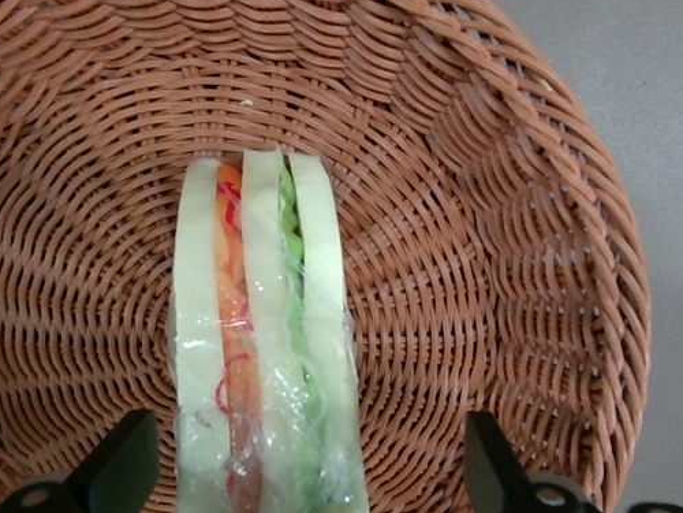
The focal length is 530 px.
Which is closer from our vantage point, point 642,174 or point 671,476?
point 642,174

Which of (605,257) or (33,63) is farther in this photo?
(33,63)

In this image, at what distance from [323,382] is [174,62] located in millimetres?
131

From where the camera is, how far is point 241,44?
0.19 m

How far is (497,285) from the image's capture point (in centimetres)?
20.4

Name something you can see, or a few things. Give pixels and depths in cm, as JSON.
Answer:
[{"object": "sandwich", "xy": [273, 367], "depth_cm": 14.7}, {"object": "basket", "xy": [488, 189], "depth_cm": 18.8}]

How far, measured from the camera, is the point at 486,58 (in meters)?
0.15

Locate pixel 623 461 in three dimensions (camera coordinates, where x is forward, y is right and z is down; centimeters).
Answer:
(17.0, 9.2, 6.7)

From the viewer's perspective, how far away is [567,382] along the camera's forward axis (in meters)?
0.18

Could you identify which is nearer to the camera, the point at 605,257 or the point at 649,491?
the point at 605,257

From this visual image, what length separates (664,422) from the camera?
0.23 m

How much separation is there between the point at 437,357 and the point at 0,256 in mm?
180

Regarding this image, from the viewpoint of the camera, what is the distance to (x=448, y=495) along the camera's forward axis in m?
0.22

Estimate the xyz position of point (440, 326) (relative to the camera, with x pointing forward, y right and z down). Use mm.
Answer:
(208, 39, 27)

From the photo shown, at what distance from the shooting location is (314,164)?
174mm

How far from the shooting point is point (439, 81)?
167 millimetres

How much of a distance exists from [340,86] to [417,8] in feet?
0.18

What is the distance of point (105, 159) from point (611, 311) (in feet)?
0.61
